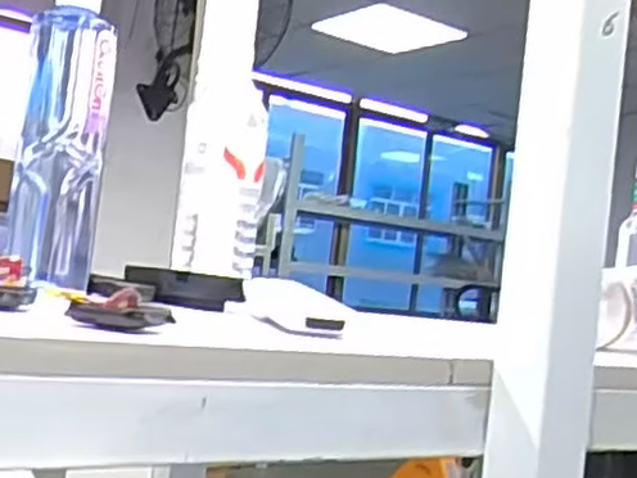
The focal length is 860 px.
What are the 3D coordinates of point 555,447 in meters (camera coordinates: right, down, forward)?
(0.127, 0.112, 0.462)

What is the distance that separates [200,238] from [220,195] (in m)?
0.04

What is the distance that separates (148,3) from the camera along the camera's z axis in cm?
258.7

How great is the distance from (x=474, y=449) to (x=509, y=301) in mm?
86

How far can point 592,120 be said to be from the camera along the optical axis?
0.47 meters

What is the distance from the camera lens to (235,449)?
405 mm

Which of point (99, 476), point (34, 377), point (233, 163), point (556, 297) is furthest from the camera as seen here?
point (99, 476)

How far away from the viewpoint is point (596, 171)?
474 millimetres

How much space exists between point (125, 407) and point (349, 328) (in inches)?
7.73

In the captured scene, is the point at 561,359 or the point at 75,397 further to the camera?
the point at 561,359

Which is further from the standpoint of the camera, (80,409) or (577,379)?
(577,379)

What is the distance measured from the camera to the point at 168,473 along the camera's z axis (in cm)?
80.1

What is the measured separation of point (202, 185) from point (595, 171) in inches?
13.58

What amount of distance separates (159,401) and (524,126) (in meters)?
0.26

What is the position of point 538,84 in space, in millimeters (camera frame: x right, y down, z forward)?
(124, -87, 487)

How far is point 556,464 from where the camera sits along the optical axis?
46.5 cm

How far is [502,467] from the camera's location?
475 millimetres

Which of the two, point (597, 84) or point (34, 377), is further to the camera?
point (597, 84)

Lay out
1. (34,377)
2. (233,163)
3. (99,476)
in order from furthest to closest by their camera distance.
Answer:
(99,476)
(233,163)
(34,377)

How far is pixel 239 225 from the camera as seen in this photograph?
0.72m

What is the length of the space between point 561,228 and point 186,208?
0.35 metres

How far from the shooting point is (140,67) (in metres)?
2.72

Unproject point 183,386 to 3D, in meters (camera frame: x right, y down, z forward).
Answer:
(-0.061, 0.067, 0.388)
